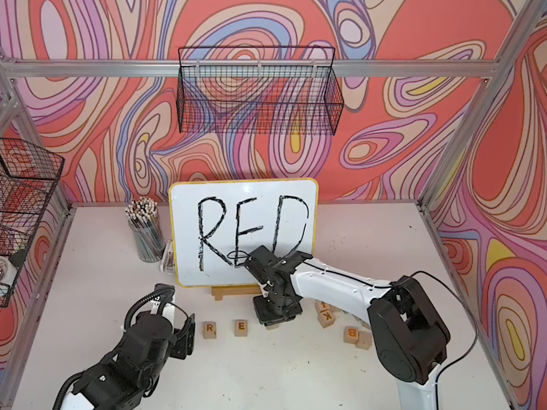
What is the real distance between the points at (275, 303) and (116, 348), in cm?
34.1
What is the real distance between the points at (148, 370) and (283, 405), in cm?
38.4
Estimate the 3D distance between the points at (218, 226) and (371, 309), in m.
0.452
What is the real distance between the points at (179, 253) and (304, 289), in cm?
37.1
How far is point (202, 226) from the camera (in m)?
0.902
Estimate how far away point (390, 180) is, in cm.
121.3
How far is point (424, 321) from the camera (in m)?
0.537
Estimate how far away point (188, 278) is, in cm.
96.3
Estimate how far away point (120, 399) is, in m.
0.548
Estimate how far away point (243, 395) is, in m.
0.848
